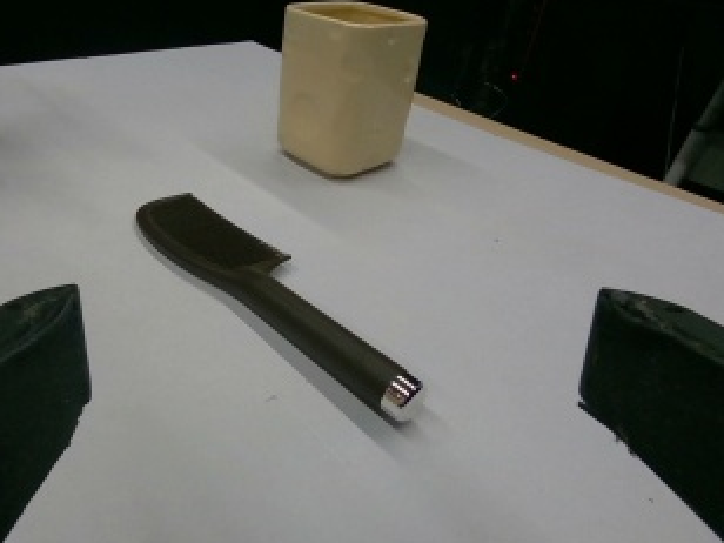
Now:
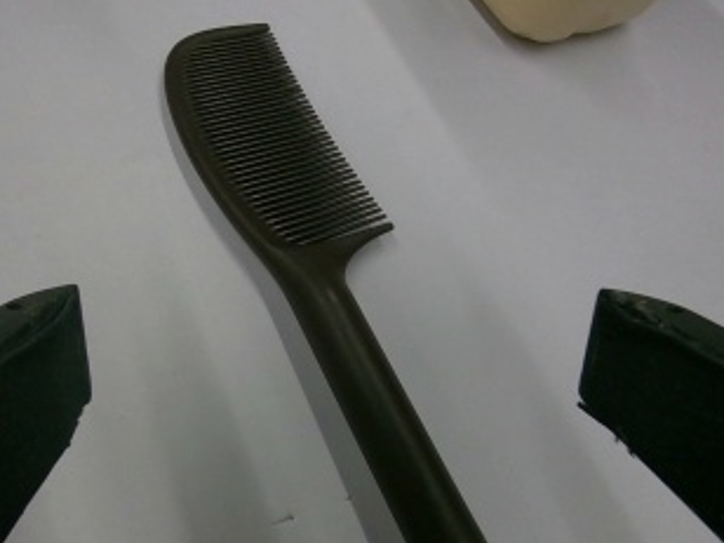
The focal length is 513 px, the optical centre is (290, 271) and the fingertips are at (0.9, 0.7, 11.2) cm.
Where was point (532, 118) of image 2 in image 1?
[357, 207]
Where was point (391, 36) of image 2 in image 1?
[263, 187]
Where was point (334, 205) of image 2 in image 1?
[253, 250]
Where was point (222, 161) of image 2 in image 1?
[180, 242]
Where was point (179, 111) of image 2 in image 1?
[149, 231]
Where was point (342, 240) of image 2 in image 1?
[263, 262]
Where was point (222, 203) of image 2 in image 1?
[188, 265]
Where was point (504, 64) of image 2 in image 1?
[332, 189]
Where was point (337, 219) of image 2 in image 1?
[256, 255]
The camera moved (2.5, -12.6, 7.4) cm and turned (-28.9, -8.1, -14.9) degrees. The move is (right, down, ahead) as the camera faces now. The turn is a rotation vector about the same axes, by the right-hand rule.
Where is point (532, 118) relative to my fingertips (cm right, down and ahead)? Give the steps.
Same point in image 1: (357, 207)
Lens distortion: small
With the camera's turn undone = (357, 207) rotated by (28.9, 8.1, 14.9) degrees = (515, -69)
Disparity in y = -69 - 118 = -187 px
Pixels from centre = -69 - 271 = -340 px
Depth = (focal length * move down - pixels from centre * move ahead) / disparity = (513 * (-12.6) - (-340) * 7.4) / (-187) = (-6463.8 - (-2516)) / (-187) = -3947.8 / (-187) = 21.1 cm
Right of the camera = (x - centre x) * depth / focal length = (532 - 290) * 21.1 / 513 = 10.0 cm
Down from the camera = (y - centre y) * depth / focal length = (118 - 271) * 21.1 / 513 = -6.3 cm
From the fingertips = (right, down, depth) - fingertips = (10.0, -6.3, 21.1) - (0.9, 0.7, 11.2) = (9.1, -7.0, 9.9) cm
If I closed now, would that point be between the fingertips? no
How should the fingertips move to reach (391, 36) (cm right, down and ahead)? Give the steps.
Same point in image 1: (263, 187)
Lens distortion: small
With the camera's turn undone = (263, 187) rotated by (28.9, 8.1, 14.9) degrees = (408, -126)
Disparity in y = -126 - 36 = -162 px
Pixels from centre = -126 - 271 = -397 px
Depth = (focal length * move down - pixels from centre * move ahead) / disparity = (513 * (-12.6) - (-397) * 7.4) / (-162) = (-6463.8 - (-2937.8)) / (-162) = -3526 / (-162) = 21.8 cm
Right of the camera = (x - centre x) * depth / focal length = (391 - 290) * 21.8 / 513 = 4.3 cm
Down from the camera = (y - centre y) * depth / focal length = (36 - 271) * 21.8 / 513 = -10.0 cm
From the fingertips = (right, down, depth) - fingertips = (4.3, -10.0, 21.8) - (0.9, 0.7, 11.2) = (3.4, -10.7, 10.6) cm
If I closed now, would that point be between the fingertips? no
